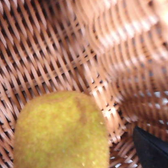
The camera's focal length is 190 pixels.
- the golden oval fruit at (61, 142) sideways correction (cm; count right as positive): -0.3
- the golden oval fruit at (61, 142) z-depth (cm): 9.7
